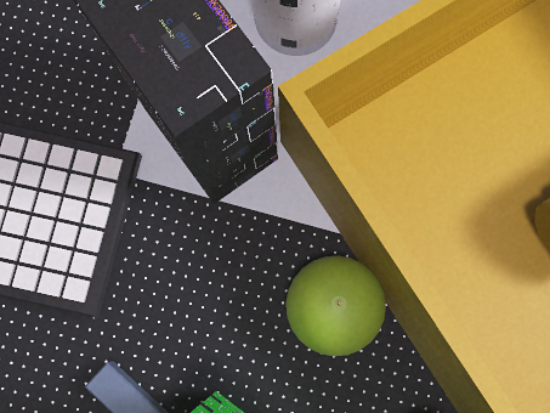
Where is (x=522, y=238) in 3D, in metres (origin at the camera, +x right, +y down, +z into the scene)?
(0.195, 0.025, 0.496)

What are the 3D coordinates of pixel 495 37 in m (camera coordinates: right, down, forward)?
(0.183, -0.140, 0.529)

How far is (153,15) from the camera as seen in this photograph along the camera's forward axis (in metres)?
0.348

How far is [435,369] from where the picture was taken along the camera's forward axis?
0.460 m

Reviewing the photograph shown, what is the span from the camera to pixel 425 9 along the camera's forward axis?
0.409 m

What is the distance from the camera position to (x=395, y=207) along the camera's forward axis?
19.83 inches

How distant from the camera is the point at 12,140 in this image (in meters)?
0.506

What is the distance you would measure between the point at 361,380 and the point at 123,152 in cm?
25.3

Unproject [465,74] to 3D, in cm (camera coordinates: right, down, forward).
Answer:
(15.6, -10.8, 52.3)

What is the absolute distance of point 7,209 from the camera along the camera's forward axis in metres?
0.499

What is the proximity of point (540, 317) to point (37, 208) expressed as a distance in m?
0.393

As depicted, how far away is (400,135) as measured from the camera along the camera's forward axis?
515 mm

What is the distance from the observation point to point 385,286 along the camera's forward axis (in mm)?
453

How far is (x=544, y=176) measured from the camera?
0.505 m
